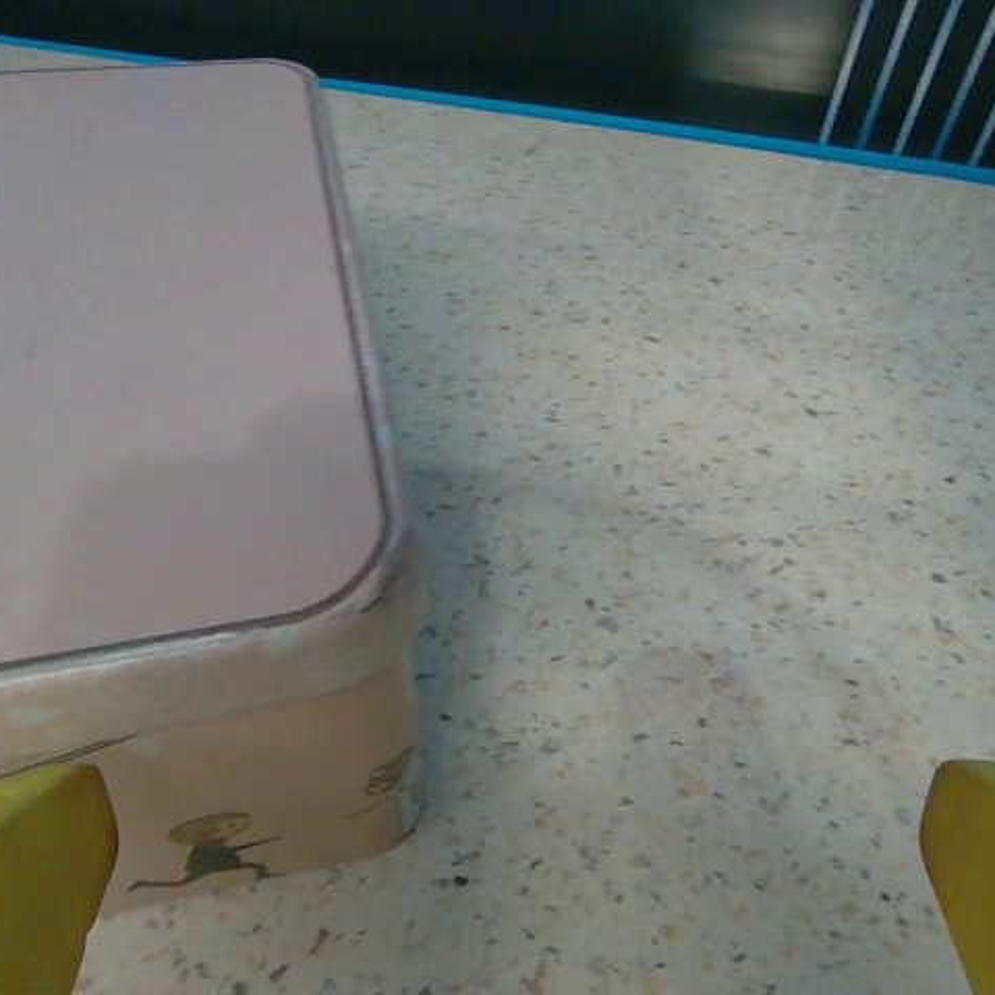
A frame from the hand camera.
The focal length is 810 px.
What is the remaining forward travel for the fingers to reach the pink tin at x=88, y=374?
0.052 m
